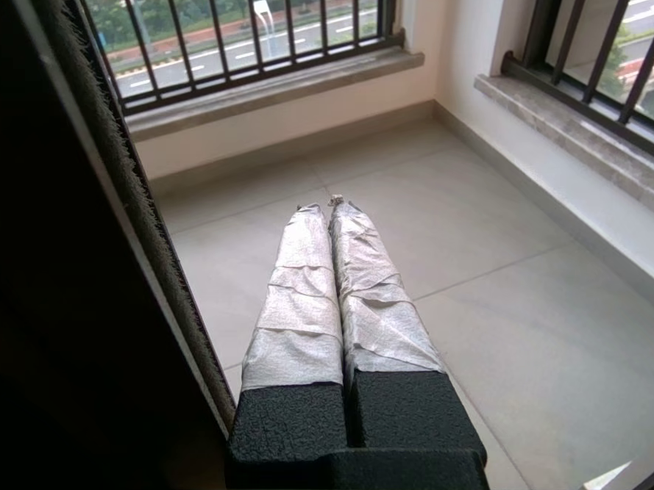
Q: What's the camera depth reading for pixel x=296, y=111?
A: 1.81 m
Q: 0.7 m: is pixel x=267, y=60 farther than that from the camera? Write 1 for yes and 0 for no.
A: 1
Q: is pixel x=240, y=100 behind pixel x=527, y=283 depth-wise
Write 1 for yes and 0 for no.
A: 1
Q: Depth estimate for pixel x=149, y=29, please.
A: 1.51 m
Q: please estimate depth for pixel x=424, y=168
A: 1.84 m
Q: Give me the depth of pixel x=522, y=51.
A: 1.68 m
